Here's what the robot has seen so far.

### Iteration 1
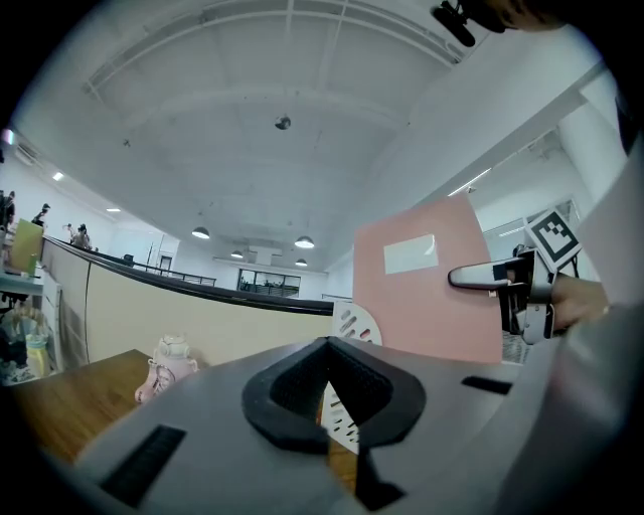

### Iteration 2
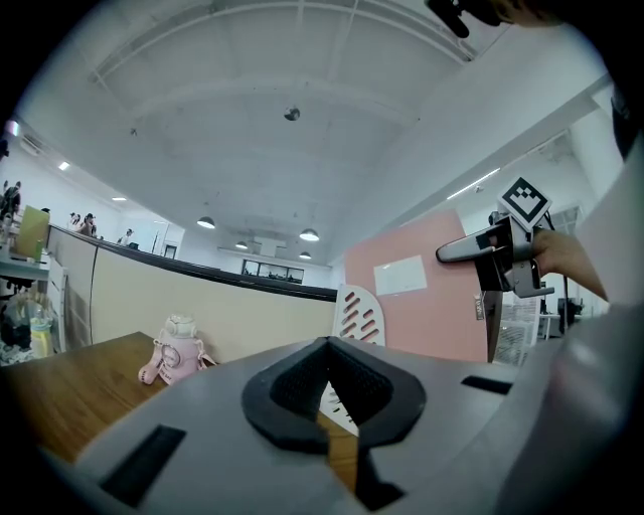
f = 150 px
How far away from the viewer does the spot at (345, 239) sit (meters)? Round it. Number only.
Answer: 4.5
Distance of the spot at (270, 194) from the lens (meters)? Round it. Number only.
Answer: 3.9
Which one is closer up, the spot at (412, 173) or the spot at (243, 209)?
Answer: spot at (412, 173)
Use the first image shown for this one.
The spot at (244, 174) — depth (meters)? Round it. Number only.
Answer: 2.9
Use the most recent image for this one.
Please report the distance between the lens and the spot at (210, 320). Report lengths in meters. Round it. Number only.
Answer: 0.4
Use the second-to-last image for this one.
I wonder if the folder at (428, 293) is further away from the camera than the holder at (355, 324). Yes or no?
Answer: No.
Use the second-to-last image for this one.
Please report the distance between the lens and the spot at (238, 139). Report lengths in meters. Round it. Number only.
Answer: 2.1
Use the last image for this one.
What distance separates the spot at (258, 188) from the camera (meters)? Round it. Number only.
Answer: 3.6
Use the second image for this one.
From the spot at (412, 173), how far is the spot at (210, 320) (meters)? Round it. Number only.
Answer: 2.4
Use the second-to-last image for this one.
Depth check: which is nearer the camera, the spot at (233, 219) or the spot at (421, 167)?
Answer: spot at (421, 167)
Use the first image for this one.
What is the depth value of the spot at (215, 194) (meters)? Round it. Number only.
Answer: 3.4
